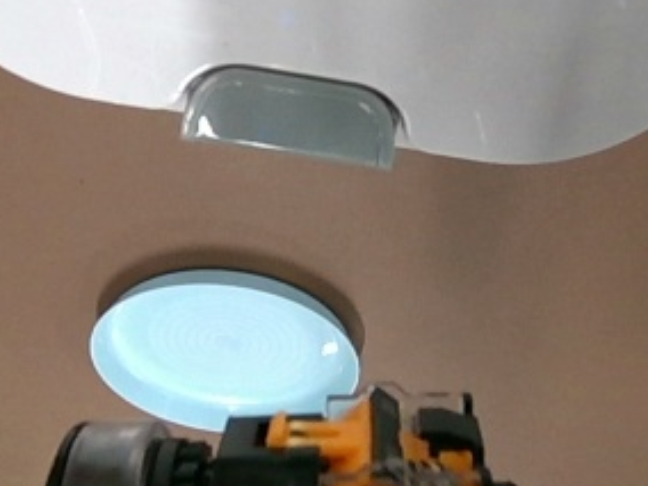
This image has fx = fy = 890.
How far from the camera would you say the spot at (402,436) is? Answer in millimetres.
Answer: 139 millimetres
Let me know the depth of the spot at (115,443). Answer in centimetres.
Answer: 13.9 centimetres
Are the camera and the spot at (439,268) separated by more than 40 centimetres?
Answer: Yes
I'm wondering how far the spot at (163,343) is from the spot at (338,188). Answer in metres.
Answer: 0.198 metres
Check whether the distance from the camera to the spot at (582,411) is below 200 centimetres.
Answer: Yes
